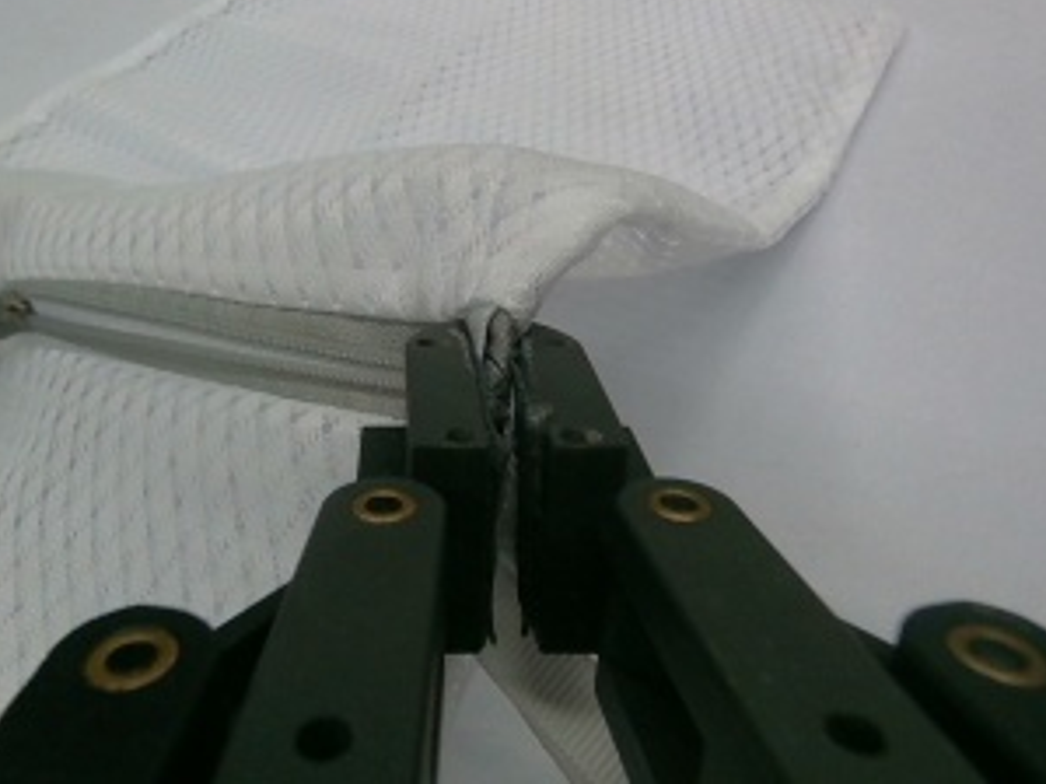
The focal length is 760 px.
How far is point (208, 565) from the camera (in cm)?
15.0
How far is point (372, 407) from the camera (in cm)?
14.5
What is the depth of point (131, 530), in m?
0.161
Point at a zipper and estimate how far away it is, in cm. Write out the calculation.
Pixel: (313, 355)
Edge pixels: (190, 371), (200, 295)
Size in pixels = √((200 - 190)² + (371 - 295)²) = 77 px
Real size ≈ 1.7 cm
Depth = focal length × real size / size in pixels = 760 × 1.7 / 77 = 16.8 cm
